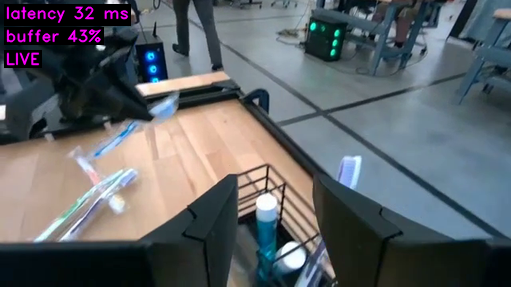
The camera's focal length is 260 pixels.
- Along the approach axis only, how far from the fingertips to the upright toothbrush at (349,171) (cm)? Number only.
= 10.8
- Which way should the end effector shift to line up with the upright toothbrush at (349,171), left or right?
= right
